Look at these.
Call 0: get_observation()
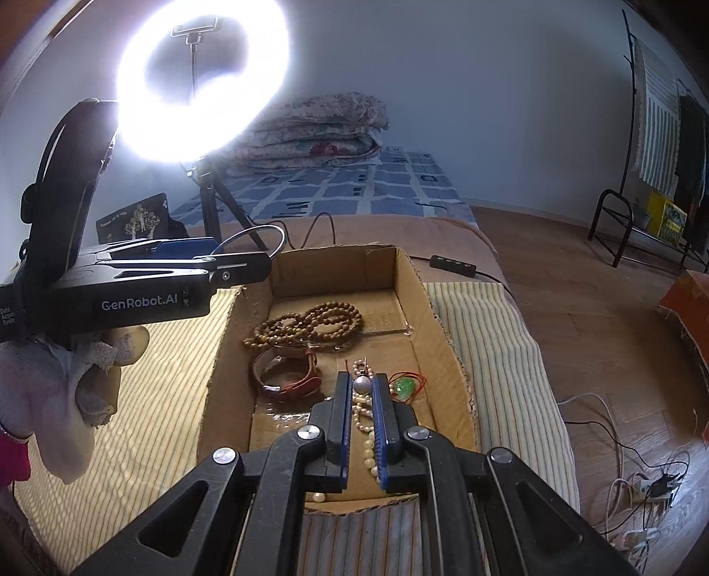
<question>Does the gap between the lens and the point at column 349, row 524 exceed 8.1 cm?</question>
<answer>Yes</answer>
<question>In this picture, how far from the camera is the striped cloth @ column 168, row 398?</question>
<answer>23.0 cm</answer>
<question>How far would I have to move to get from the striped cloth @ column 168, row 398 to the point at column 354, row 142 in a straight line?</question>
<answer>108.6 cm</answer>
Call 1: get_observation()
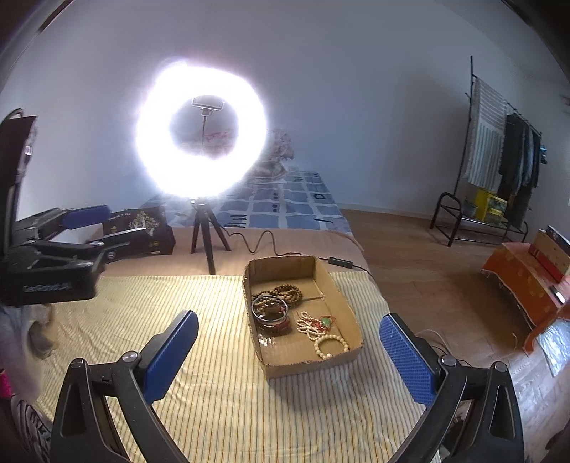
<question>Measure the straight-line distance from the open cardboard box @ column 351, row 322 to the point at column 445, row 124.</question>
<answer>211.1 cm</answer>
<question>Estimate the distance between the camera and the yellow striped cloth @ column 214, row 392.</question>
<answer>28.2 cm</answer>
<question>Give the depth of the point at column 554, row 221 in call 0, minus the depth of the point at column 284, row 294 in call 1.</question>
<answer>94.2 cm</answer>
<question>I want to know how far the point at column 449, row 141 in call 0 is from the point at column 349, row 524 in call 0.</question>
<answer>167.9 cm</answer>
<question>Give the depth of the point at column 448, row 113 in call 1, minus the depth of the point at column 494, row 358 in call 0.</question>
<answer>105.5 cm</answer>
